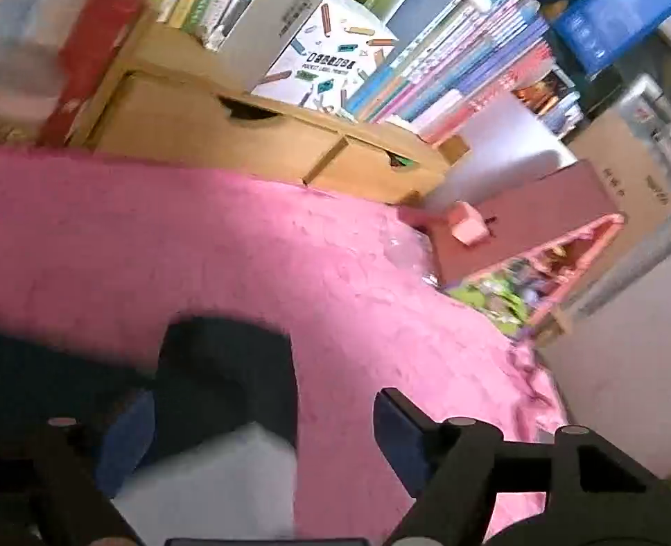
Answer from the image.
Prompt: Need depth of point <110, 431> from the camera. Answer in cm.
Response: Approx. 9.8cm.

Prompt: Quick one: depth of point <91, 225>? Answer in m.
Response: Approx. 0.300m.

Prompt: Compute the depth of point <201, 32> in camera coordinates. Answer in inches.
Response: Approx. 13.6in.

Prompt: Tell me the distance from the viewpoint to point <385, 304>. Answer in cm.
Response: Approx. 49.5cm.

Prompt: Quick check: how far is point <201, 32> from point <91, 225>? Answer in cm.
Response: Approx. 16.4cm.

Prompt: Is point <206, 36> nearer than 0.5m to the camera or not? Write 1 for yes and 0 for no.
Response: 1

